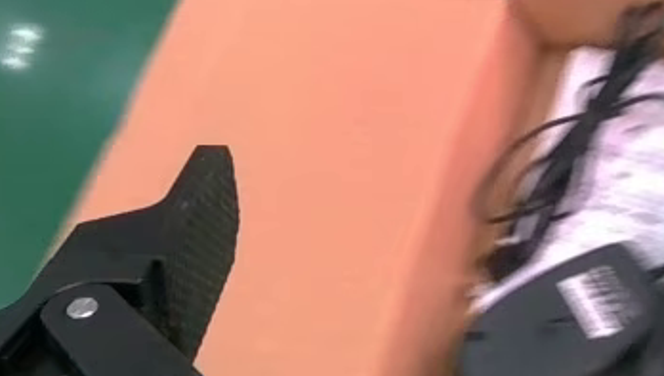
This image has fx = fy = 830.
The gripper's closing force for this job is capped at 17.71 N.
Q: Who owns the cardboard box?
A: I can't tell from the photo who owns the box.
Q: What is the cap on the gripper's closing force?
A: The closing force is capped at 17.71 N.
Q: At what distance from the camera does the shallow orange-brown cardboard box at (x=308, y=115) appear, in millimeters? No need to be exact.
A: About 456 millimetres
Q: The spot at pixel (x=121, y=367) is it farther from camera than the spot at pixel (x=367, y=205)? Reply YES or NO.
A: NO
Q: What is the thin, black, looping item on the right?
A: A black cable
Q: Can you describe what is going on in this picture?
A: A black gripper finger reaches in from the lower left over an orange-brown cardboard surface. On the right is an open part of the box holding black cable, whitish material and a dark object with a pale label. A shiny green surface shows at the upper left.
